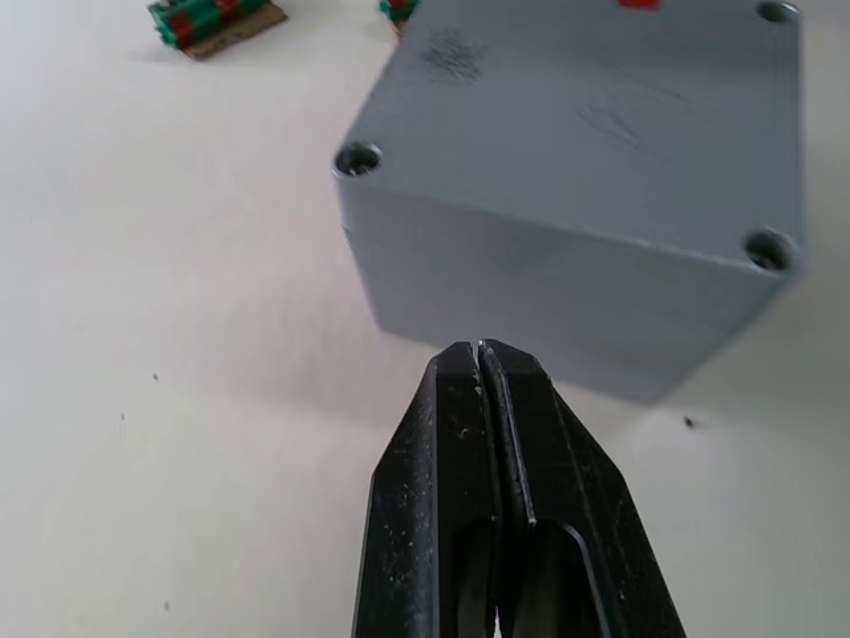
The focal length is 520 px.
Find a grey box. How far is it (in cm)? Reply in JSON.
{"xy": [567, 173], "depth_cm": 9.0}
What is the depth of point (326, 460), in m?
0.124
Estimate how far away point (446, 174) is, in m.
0.092
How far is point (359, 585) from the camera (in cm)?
5.4
